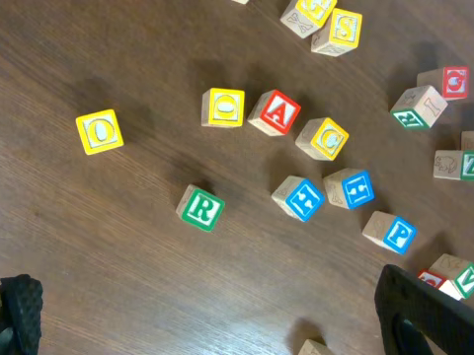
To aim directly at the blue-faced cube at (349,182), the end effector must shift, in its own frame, down.
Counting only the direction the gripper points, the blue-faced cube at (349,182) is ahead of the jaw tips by 20.0cm.
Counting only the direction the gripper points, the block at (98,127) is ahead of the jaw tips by 17.4cm.
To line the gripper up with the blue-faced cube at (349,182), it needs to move 14.3cm right.
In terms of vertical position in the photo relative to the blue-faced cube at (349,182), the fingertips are further down.
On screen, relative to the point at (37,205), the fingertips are lower.
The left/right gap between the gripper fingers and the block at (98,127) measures 7.9cm left.
